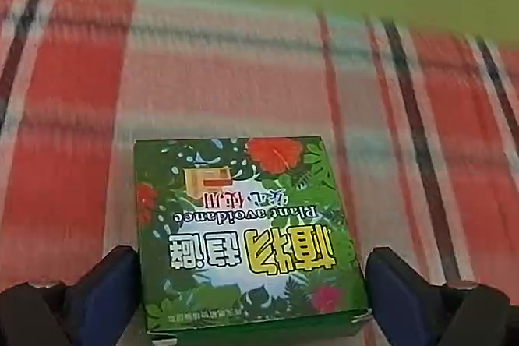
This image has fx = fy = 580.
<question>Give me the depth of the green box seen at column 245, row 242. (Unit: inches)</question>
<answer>About 6in.</answer>
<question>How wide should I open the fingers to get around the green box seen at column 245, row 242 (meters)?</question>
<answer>About 0.05m.</answer>
